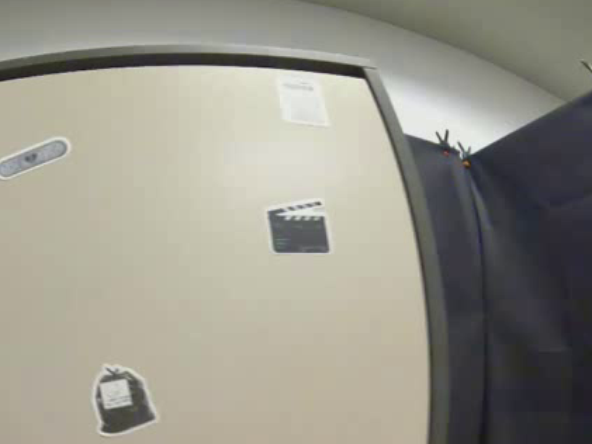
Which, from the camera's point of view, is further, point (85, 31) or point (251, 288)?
point (85, 31)

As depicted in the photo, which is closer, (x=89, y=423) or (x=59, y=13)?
(x=89, y=423)

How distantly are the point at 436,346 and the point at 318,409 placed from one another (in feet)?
0.318

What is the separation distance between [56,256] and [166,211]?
0.254 feet

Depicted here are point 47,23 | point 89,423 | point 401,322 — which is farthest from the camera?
point 47,23

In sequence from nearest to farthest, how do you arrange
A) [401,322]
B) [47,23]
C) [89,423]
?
[89,423], [401,322], [47,23]

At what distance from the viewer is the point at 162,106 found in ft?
1.034

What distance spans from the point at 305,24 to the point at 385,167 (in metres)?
1.039

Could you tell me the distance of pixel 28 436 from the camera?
200 millimetres

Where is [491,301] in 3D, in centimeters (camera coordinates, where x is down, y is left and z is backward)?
(15.4, -44.7, -93.0)

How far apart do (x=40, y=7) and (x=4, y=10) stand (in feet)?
0.306

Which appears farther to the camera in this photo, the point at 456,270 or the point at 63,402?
the point at 456,270

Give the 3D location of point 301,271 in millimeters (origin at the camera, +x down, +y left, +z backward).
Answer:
(35, -3, -287)

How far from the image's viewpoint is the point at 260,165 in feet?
1.024

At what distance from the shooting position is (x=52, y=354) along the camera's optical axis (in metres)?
0.225

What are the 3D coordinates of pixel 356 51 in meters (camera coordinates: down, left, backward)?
(-0.553, -0.218, -1.206)

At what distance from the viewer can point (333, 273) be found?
293 mm

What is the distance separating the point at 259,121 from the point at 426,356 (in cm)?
21.4

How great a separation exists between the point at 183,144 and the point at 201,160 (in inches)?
0.77

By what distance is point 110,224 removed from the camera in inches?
10.55

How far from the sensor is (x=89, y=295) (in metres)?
0.246

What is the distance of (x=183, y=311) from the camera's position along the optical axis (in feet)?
0.845

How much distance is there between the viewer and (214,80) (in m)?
0.336
